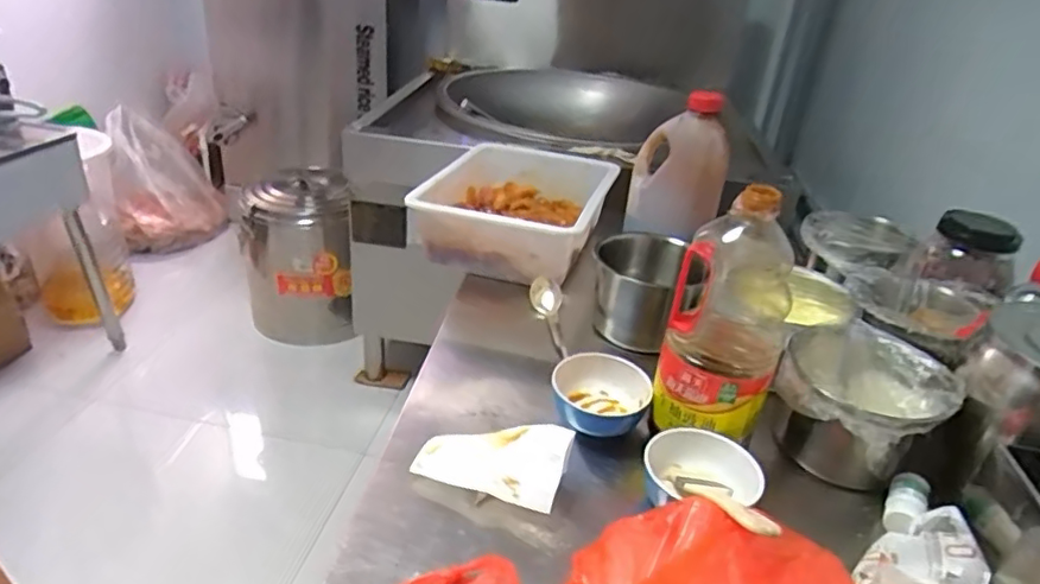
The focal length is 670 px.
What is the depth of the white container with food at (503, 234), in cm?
113.2
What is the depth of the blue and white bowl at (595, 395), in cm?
74.2
